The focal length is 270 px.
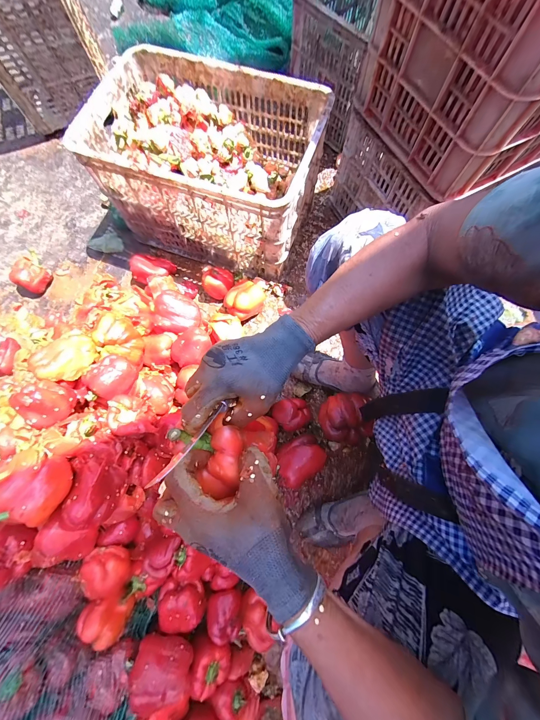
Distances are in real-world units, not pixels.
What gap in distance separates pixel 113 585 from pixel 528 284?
28.51 inches

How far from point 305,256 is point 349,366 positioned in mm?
429

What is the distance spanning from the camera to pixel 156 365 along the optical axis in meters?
0.649

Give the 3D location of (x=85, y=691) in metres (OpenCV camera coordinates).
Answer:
(-0.316, 0.568, 0.465)

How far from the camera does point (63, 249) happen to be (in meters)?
0.868

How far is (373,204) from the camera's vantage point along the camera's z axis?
2.378 feet

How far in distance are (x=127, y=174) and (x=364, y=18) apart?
0.955 metres

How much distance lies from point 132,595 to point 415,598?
1.713 feet

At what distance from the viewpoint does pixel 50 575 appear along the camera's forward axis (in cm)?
48.3

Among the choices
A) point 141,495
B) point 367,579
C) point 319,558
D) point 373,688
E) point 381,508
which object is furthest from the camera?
point 319,558

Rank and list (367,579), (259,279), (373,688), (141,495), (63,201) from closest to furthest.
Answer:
1. (373,688)
2. (367,579)
3. (141,495)
4. (259,279)
5. (63,201)

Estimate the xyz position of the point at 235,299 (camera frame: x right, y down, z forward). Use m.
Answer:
(-0.090, -0.158, 0.703)

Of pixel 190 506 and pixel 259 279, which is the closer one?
pixel 190 506

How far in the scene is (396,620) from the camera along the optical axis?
0.279 meters

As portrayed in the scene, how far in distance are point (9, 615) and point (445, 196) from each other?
108.4 centimetres

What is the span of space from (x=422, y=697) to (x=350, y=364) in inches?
18.25

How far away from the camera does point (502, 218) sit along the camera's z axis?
20.4cm

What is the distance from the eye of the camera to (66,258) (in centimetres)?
86.0

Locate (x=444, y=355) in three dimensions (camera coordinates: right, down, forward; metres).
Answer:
(0.222, -0.006, 0.344)

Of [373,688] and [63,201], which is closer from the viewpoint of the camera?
[373,688]

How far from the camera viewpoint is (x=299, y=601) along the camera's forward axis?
0.690 ft

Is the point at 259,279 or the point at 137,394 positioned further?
the point at 259,279

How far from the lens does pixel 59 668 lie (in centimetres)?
46.0
